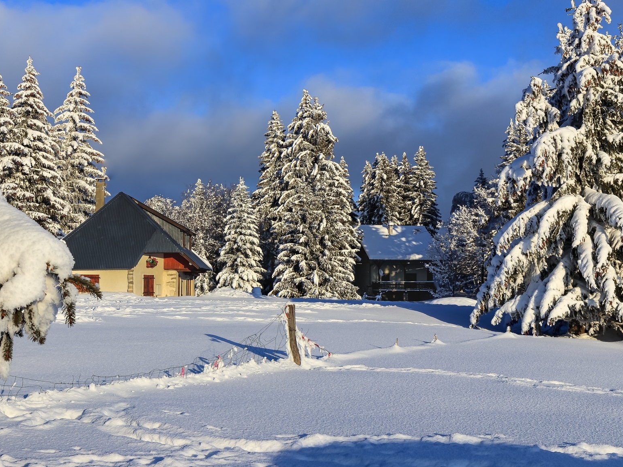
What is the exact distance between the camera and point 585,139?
1975 cm

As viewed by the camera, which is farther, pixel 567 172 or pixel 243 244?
pixel 243 244

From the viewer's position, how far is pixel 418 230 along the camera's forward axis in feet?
193

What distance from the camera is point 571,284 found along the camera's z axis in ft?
64.5

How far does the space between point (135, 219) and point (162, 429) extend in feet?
110

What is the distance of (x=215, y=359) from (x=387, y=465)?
26.7 ft

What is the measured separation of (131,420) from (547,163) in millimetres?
15950

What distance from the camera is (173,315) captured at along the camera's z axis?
24.4m

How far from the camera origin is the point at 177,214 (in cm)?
7473

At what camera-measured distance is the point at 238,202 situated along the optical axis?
48.0m

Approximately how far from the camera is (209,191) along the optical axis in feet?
228

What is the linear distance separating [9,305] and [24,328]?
23 cm

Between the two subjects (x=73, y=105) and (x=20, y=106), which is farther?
(x=73, y=105)

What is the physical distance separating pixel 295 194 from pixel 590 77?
30.9 m

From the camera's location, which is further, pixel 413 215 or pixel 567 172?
pixel 413 215

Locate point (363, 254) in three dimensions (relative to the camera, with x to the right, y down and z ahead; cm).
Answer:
(490, 199, 5549)

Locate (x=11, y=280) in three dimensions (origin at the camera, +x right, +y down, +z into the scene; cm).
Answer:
(-127, 20, 241)

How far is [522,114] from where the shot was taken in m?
20.2

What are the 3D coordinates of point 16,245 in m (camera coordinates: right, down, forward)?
(-1.27, 0.05, 2.45)

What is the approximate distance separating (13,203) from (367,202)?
45.4 meters

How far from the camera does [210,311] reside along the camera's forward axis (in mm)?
26629

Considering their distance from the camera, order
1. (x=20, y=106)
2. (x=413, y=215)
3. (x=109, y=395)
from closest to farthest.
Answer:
(x=109, y=395) < (x=20, y=106) < (x=413, y=215)

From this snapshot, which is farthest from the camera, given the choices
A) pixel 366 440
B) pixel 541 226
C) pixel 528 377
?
pixel 541 226
